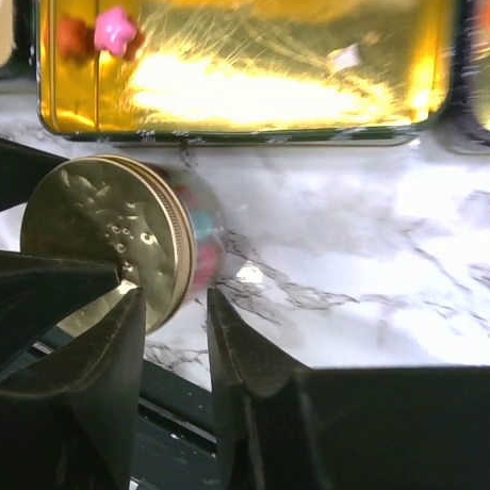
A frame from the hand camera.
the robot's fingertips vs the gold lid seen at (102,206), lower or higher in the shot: Lower
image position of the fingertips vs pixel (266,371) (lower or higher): Higher
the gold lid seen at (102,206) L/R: Left
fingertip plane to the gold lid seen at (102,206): 4.3 cm
